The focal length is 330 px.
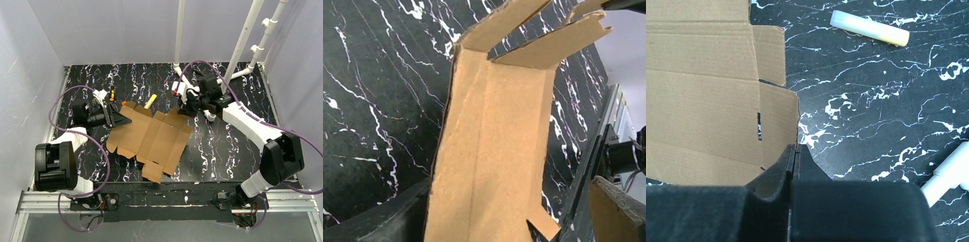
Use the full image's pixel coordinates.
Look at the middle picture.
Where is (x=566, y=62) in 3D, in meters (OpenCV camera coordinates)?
(0.156, -0.110, 0.614)

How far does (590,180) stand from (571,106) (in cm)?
13.7

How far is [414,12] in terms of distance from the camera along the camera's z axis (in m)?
0.33

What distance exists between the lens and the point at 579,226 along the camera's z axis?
19.46 inches

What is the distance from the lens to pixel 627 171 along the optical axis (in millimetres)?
622

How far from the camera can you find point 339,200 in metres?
0.23

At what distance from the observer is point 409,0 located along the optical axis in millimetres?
328

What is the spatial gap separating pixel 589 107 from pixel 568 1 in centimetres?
23.9

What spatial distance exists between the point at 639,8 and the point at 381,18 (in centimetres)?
22.5

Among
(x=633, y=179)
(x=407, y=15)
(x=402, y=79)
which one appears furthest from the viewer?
(x=633, y=179)

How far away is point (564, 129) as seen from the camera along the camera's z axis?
0.53 m

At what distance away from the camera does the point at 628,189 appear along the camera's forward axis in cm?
71.0

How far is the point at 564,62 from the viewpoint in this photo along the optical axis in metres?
0.60

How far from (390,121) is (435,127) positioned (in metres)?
0.05

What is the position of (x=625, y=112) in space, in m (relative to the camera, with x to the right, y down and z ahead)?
(0.381, -0.025, 0.856)

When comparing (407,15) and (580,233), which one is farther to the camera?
(580,233)

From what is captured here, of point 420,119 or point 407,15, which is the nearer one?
point 420,119
